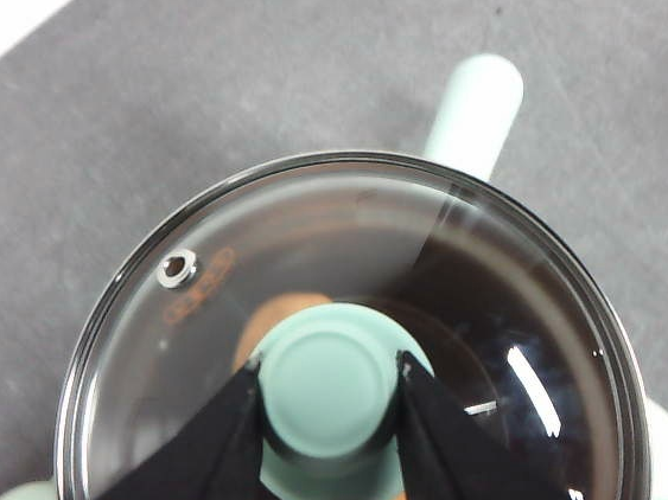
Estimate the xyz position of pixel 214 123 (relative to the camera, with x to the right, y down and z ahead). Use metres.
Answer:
(-0.084, -0.089, 0.376)

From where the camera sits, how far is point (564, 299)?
156 millimetres

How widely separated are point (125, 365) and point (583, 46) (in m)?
0.35

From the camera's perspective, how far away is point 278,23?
40.6 centimetres

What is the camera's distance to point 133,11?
42.9cm

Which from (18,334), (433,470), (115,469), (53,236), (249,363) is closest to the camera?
(433,470)

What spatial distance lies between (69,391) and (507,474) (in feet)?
0.41

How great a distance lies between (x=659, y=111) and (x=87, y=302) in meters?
0.37

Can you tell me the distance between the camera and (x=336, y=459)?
10.3cm

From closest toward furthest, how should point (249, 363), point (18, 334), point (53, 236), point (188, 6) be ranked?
point (249, 363)
point (18, 334)
point (53, 236)
point (188, 6)

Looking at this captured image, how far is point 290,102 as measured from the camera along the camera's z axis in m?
0.38

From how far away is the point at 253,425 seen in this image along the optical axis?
105 mm

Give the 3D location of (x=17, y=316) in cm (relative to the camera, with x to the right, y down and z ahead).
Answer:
(-19.6, 4.2, 33.4)

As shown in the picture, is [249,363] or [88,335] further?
[88,335]

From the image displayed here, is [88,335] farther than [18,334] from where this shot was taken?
No

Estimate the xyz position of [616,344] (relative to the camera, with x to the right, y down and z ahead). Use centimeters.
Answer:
(7.7, 2.6, 14.9)

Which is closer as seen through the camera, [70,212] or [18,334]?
[18,334]

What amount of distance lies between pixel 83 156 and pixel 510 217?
31.8 cm

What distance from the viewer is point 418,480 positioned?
10.0 centimetres

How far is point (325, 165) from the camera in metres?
0.17

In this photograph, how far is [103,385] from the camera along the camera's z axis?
0.16 metres

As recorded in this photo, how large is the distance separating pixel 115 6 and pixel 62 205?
0.18 m

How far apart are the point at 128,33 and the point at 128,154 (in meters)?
0.11
